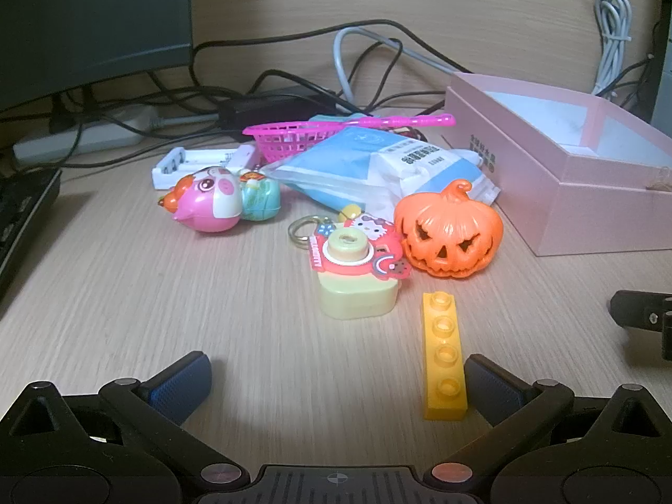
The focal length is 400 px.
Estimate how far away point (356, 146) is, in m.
0.223
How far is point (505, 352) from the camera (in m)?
0.156
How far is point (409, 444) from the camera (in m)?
0.124
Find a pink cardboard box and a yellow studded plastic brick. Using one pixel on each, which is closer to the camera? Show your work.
Pink cardboard box: pixel (586, 177), depth ≈ 18.6 cm
Yellow studded plastic brick: pixel (444, 357), depth ≈ 14.4 cm
Depths: 14.4 < 18.6
Closer: yellow studded plastic brick
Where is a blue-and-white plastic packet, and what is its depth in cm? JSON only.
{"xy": [368, 168], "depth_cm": 21.2}
